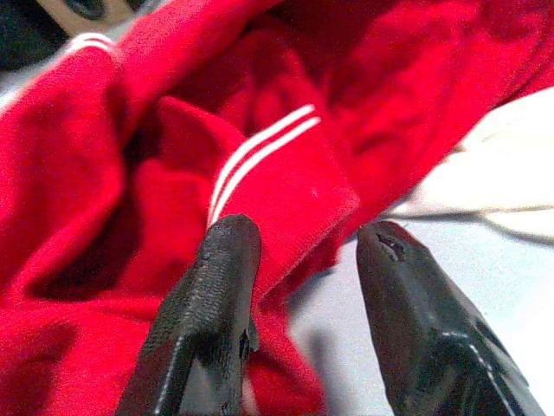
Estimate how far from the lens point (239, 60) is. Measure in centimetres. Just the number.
14.5
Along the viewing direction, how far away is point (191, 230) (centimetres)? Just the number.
14.1
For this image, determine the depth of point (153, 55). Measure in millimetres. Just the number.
128
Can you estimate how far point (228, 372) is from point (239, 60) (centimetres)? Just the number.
12.2
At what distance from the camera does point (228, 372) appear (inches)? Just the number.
2.6
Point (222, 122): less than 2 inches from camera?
no
